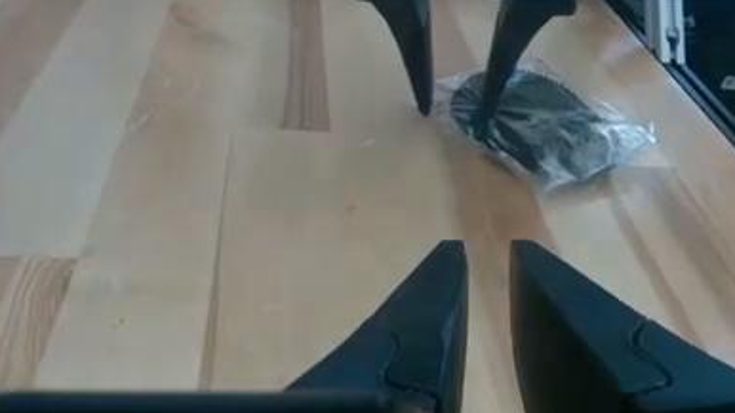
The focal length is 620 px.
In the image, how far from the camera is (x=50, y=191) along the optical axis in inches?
9.53

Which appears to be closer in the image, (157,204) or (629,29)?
(157,204)

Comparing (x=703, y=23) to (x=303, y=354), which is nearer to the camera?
(x=303, y=354)

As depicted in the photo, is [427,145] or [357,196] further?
[427,145]

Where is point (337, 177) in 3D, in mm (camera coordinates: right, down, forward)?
(-12, -12, 267)

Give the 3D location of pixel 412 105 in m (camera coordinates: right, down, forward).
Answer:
(0.024, -0.052, 0.318)

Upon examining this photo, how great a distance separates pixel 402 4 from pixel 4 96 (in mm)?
176

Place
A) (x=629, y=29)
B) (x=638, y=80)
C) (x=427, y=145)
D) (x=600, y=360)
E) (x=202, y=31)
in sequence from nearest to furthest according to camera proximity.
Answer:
(x=600, y=360), (x=427, y=145), (x=202, y=31), (x=638, y=80), (x=629, y=29)

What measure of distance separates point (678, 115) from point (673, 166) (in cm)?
6.2

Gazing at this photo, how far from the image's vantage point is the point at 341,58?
1.128 feet

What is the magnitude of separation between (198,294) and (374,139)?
0.372ft

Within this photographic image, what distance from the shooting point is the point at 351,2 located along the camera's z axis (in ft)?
1.308

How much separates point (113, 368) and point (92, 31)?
207mm

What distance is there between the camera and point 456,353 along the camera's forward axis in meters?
0.071

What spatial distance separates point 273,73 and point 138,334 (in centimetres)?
16.4

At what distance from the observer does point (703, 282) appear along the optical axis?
24.5cm

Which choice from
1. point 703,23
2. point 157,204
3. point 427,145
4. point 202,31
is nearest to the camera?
point 157,204

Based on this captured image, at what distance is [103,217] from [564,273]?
0.630ft

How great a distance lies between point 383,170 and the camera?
275 millimetres

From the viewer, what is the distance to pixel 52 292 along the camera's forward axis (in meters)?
0.209

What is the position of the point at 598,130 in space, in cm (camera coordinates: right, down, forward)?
(12.3, -4.0, 31.3)

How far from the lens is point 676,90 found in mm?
373

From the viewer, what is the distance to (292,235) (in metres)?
0.239
